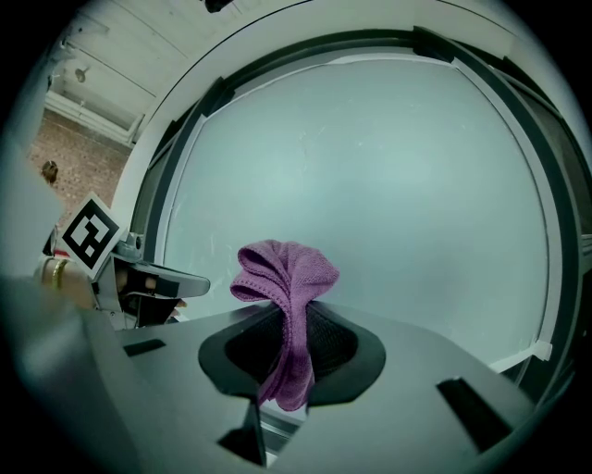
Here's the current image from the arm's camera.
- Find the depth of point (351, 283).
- approx. 26.1 cm
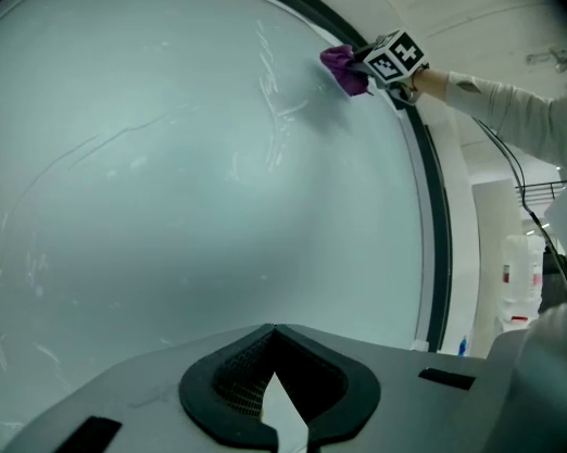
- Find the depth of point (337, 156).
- approx. 27.6 cm
